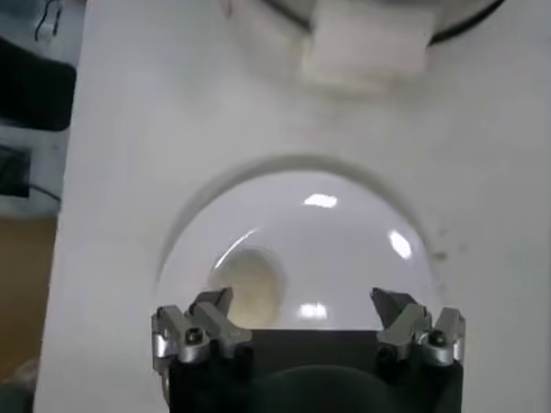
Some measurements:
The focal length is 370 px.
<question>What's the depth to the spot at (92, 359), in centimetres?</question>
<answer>Looks like 37.7 cm.</answer>
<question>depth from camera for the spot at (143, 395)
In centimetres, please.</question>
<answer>37.7 cm, roughly.</answer>
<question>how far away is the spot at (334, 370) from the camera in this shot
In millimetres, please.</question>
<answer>About 137 mm from the camera.</answer>
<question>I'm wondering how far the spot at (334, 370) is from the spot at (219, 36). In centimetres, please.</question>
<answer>They're about 37.2 cm apart.</answer>
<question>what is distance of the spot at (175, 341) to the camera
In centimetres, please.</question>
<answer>It's about 15.2 cm away.</answer>
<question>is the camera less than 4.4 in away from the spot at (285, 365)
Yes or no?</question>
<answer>No.</answer>
